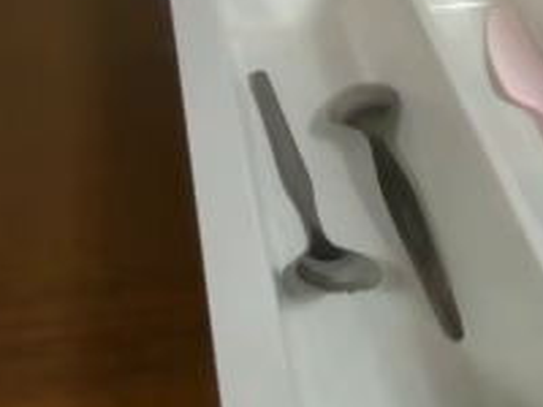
The surface at (23, 93) further away than the surface at (20, 234)? yes
